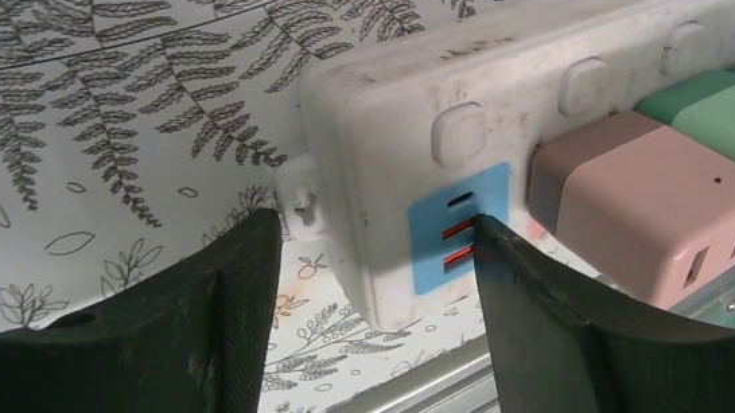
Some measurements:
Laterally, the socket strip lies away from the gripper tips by 41 mm right.
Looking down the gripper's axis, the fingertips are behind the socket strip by 22 mm.
